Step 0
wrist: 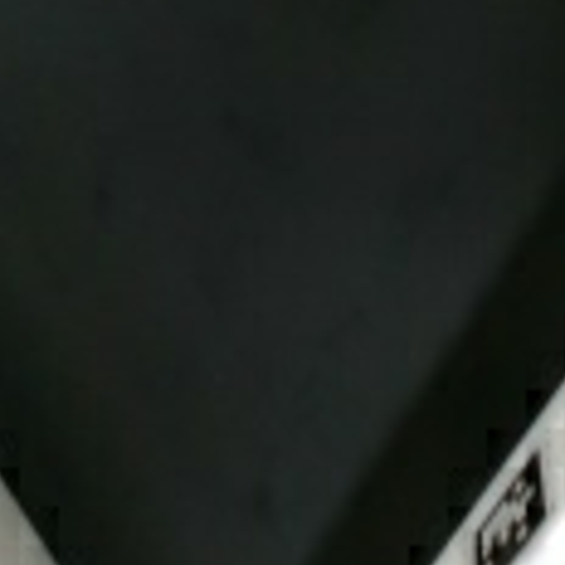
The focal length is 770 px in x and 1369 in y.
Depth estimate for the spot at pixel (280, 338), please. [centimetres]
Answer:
19.3
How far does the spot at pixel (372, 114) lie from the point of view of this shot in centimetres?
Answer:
17.9
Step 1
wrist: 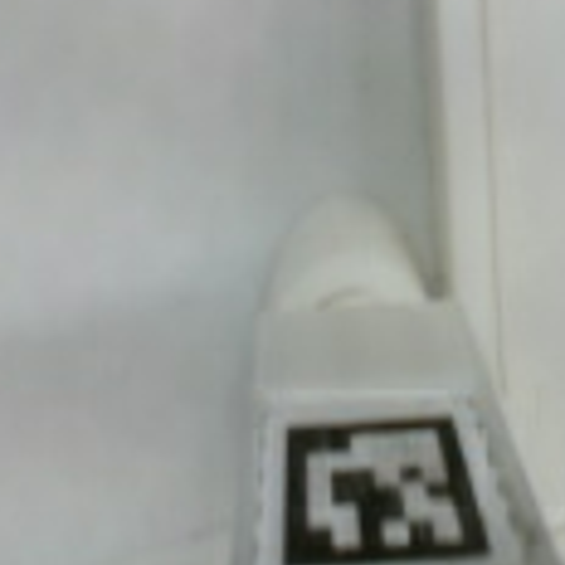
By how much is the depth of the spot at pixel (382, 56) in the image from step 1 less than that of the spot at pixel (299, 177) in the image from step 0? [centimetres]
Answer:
3.1
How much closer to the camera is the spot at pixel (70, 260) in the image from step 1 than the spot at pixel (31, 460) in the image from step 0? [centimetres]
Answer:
4.9
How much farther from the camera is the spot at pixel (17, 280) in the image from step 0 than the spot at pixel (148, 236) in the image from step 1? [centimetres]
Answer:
4.4
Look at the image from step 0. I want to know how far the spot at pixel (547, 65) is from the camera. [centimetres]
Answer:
16.7
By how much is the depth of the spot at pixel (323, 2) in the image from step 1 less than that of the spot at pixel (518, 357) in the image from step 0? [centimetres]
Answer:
2.6
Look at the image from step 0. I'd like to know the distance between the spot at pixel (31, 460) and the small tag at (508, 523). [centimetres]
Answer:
12.7
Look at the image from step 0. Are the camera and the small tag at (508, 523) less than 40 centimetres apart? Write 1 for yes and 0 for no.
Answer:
1
